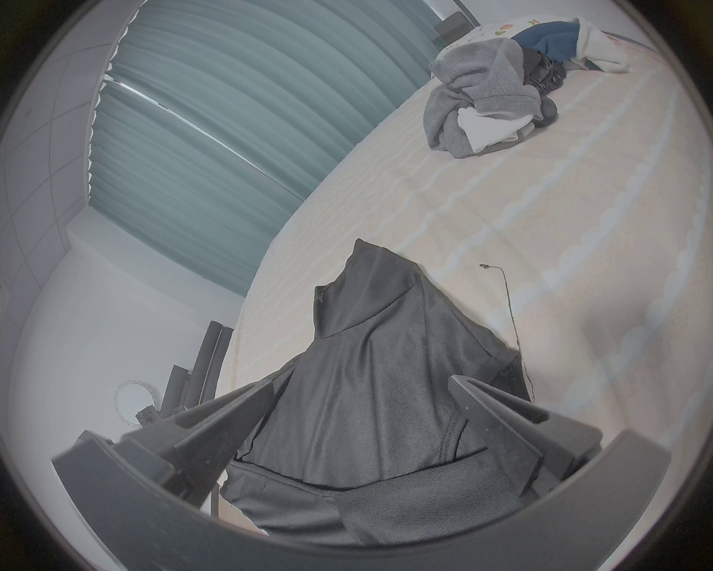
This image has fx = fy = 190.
Prompt: What's the distance to pixel <376, 346> from the camera position in feet? Just the number.
Response: 0.6

Prompt: Which one is farther, camera-wise: pixel <195, 276> or pixel <234, 294>?
Response: pixel <234, 294>

Prompt: Estimate how far from the lens pixel <284, 343> is. (Unit: feet) Just the number.
Response: 1.3

Prompt: Work out how far pixel <195, 276> is from pixel <277, 215>. (Unit: feet) Just the number.
Response: 4.9

Prompt: which of pixel <206, 271> and pixel <244, 230> does the camera see from farther away
Response: pixel <206, 271>

Prompt: depth from camera for pixel <277, 215>
(Unit: feet) Just the number.
Response: 5.2

